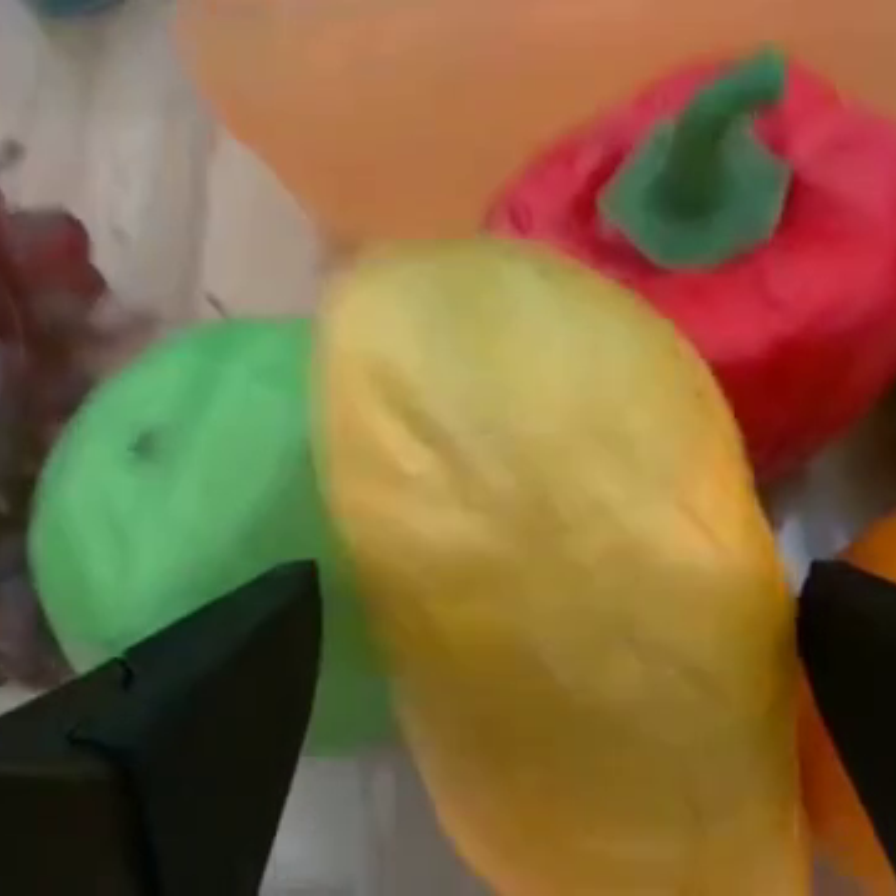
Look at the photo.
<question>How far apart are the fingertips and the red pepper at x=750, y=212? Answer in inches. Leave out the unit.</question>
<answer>2.9</answer>
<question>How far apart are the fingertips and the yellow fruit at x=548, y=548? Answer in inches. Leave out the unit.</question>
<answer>0.8</answer>
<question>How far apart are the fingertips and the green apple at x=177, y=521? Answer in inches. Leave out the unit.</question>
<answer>2.1</answer>
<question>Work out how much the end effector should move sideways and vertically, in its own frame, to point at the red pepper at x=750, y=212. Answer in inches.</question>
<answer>right 1.4, up 1.8</answer>
